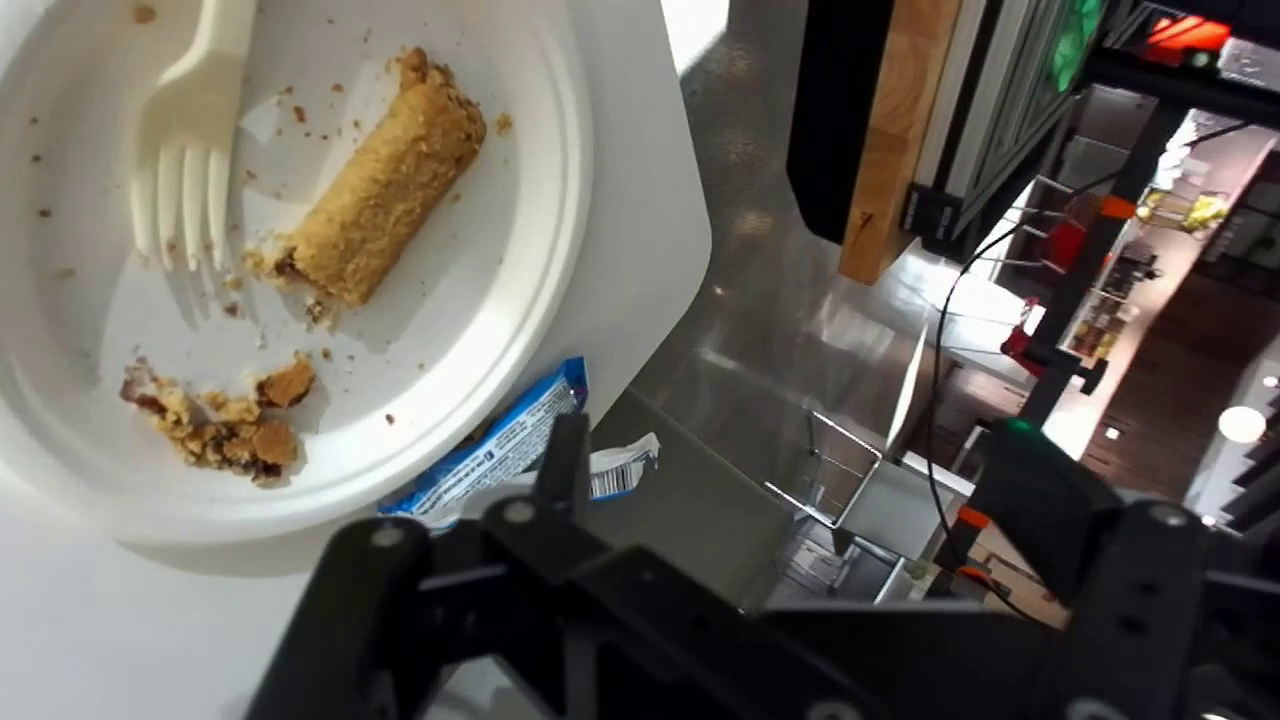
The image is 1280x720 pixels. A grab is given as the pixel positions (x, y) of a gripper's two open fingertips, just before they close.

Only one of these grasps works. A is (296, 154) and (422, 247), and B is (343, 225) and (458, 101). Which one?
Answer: A

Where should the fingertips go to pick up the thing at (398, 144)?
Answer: [[323, 141], [429, 223]]

